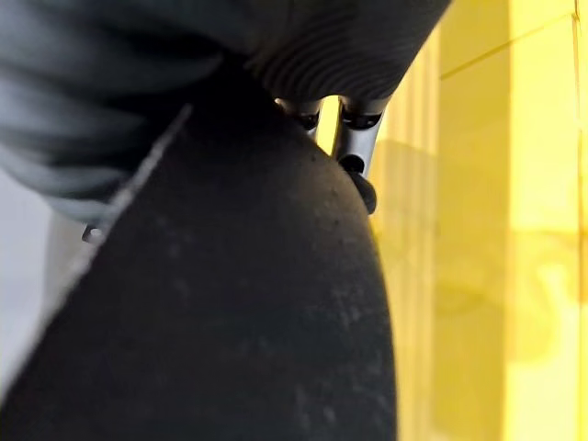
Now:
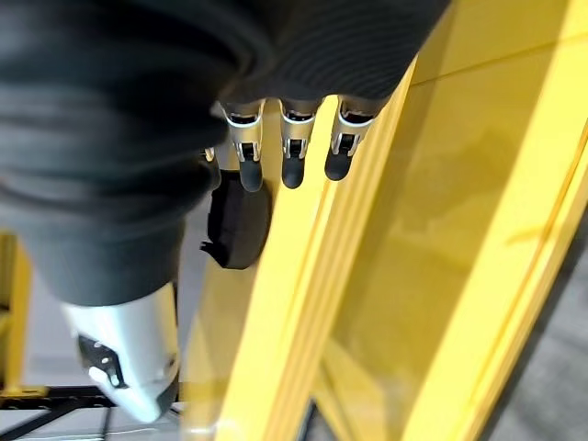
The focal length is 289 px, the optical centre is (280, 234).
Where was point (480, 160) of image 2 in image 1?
[482, 171]
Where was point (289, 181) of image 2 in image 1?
moved
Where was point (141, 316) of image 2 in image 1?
moved
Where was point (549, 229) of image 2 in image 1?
out of view
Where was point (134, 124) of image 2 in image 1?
on the gripper
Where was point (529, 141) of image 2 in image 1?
[537, 137]
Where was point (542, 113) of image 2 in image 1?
[542, 106]
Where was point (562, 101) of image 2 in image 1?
[562, 89]
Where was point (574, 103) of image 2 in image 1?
[578, 87]
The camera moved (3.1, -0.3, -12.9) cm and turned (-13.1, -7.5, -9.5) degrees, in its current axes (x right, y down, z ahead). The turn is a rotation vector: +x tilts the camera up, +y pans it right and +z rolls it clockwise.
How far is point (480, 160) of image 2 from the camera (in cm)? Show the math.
Same point in image 1: (482, 171)
Lens distortion: small
With the camera's turn undone = (482, 171) rotated by (13.1, 7.5, 9.5) degrees = (578, 131)
Disparity in x = 578 - 480 = 98 px
Pixels from centre = 578 - 280 = 298 px
Depth = (focal length × move right - pixels from centre × move ahead) / disparity = (289 × 3.1 - 298 × (-12.9)) / 98 = (895.9 - (-3844.2)) / 98 = 4740.1 / 98 = 48.4 cm
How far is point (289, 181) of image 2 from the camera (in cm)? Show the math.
Same point in image 1: it moved, so can't triangulate
Depth by eye ≈ 18.4 cm
